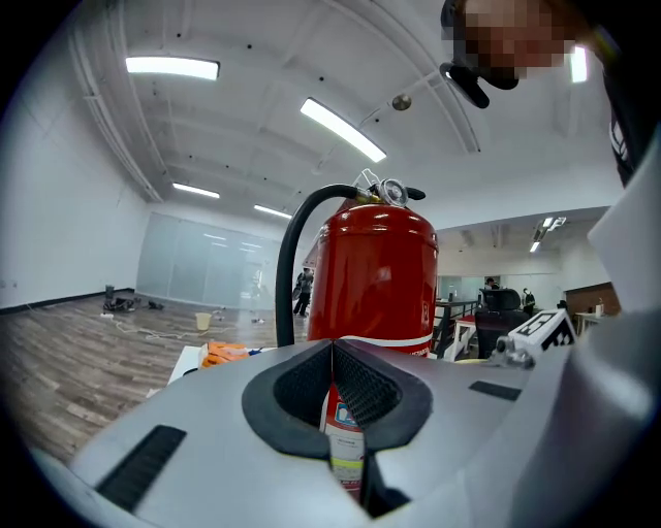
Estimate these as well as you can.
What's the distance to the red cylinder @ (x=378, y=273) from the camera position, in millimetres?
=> It's 113 millimetres away.
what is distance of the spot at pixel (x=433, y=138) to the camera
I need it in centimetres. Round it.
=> 195 centimetres, roughly.
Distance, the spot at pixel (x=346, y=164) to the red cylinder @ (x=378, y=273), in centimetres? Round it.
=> Roughly 370 centimetres in a straight line.
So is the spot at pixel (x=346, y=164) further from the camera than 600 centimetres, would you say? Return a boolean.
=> False
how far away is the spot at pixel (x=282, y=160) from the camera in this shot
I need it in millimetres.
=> Roughly 3127 millimetres from the viewpoint.
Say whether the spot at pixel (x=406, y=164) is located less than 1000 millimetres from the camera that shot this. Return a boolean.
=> False
